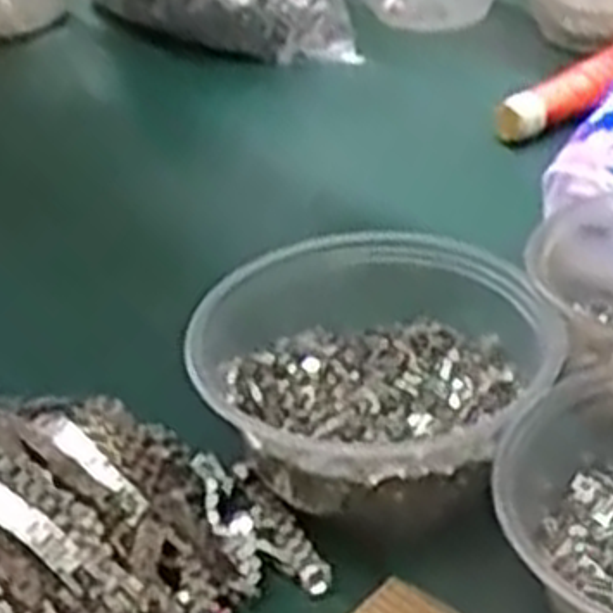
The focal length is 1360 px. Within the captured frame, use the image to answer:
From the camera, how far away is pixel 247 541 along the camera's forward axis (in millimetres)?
488

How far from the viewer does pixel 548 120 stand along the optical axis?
2.380 feet

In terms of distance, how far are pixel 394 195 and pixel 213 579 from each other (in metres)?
0.486

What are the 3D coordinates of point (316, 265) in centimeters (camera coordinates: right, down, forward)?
(0.4, -1.6, 53.3)

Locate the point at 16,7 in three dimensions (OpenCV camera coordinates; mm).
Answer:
(-177, -183, 851)

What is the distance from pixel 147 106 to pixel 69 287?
0.390 feet

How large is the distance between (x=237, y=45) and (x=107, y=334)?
7.60 inches

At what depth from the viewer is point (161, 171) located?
0.845 m

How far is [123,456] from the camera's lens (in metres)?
0.485

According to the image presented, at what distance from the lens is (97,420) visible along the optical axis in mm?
495

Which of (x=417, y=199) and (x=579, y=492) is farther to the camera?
(x=417, y=199)

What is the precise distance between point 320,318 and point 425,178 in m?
0.384

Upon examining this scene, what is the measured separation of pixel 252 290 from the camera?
0.528m

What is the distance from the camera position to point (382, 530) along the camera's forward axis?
487 millimetres

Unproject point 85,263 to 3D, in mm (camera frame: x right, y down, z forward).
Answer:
(-134, -26, 844)

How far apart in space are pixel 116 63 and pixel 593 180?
355 mm

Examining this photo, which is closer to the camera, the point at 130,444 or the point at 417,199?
the point at 130,444

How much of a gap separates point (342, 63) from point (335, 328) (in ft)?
1.015

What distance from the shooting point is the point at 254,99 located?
2.719 ft

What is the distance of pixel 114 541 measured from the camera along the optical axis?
18.02 inches
